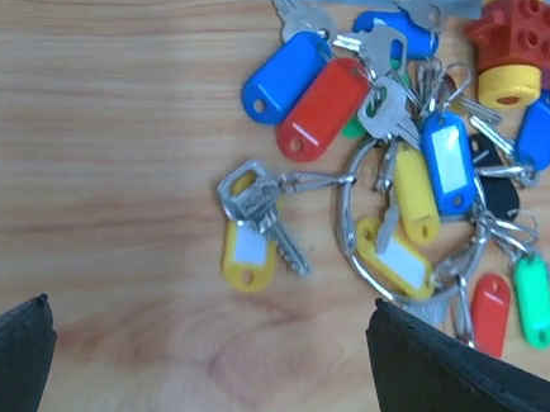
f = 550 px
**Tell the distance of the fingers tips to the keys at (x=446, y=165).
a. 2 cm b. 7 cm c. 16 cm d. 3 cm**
c. 16 cm

